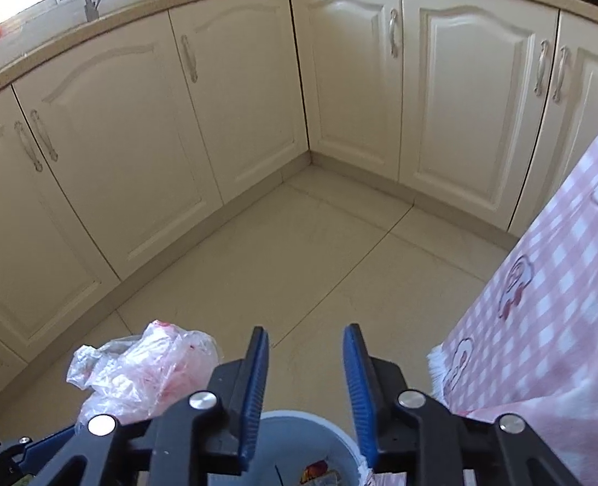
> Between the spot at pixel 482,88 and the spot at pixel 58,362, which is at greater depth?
The spot at pixel 58,362
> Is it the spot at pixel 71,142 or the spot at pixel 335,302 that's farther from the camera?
The spot at pixel 335,302
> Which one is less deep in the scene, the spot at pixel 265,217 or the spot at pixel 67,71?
The spot at pixel 67,71
